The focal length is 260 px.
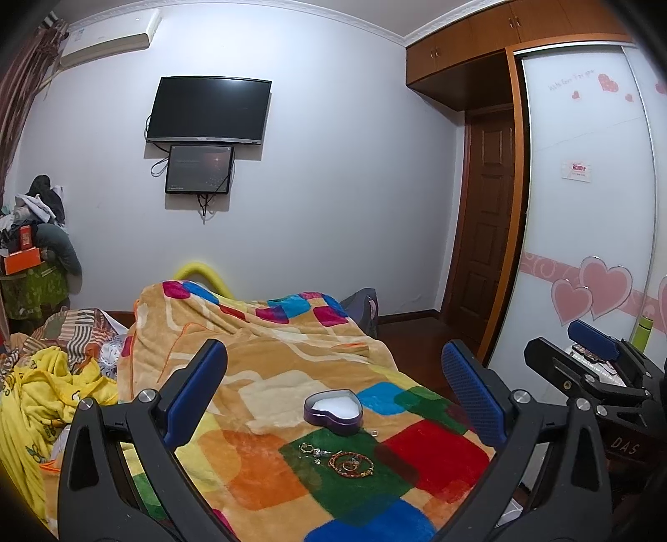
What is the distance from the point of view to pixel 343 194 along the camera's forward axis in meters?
1.714

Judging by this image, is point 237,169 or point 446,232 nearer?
point 237,169

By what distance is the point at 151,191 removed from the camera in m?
1.206

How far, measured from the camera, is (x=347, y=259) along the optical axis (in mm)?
1861

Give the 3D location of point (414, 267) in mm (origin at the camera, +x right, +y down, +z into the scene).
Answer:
(696, -17, 2151)

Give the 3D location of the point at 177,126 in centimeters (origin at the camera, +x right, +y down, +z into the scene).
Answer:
(-89.9, -82.1, 110.2)

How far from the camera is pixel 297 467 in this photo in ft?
0.887

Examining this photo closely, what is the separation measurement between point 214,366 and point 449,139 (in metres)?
2.506

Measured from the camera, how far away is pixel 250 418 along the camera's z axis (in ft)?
1.207

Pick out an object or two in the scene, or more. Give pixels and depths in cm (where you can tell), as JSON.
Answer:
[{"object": "yellow cloth", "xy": [42, 391]}, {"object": "colourful blanket", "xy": [267, 375], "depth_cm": 48.5}, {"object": "purple heart-shaped box", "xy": [333, 412], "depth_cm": 39.1}, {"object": "beaded bracelet", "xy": [351, 462]}, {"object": "ring", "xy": [373, 433]}]

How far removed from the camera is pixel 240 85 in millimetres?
1172

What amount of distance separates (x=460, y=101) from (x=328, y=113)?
1.226 meters

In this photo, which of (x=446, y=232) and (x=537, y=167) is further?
(x=446, y=232)

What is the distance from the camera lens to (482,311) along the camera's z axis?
185.8cm

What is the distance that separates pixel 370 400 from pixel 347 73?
196.5 centimetres

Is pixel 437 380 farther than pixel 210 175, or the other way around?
pixel 437 380

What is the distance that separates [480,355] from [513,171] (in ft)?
4.598

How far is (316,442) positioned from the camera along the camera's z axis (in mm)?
335
